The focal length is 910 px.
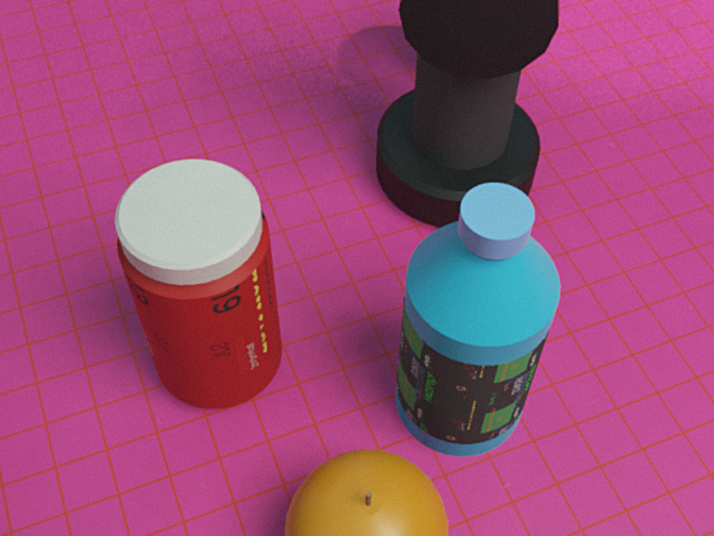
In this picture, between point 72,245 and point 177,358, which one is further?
point 72,245

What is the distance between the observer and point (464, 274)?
38.0 centimetres

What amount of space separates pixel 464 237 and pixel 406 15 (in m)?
0.137

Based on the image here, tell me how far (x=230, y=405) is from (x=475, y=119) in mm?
207

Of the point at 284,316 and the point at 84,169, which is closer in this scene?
the point at 284,316

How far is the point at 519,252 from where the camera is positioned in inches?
14.62

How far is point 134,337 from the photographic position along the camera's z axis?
20.41 inches

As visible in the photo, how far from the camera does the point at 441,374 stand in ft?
1.366

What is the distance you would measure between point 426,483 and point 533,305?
0.094m

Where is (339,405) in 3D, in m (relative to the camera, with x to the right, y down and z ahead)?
(-0.009, 0.074, 0.494)

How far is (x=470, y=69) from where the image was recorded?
1.538 ft

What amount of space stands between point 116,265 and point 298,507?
21.4 cm

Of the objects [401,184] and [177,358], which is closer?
[177,358]

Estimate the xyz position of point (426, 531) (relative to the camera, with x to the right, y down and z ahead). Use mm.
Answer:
(30, 113, 393)

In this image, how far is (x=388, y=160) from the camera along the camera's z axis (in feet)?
1.821

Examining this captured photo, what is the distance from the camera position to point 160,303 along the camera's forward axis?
40.9 cm

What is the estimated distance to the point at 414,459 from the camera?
0.476 metres
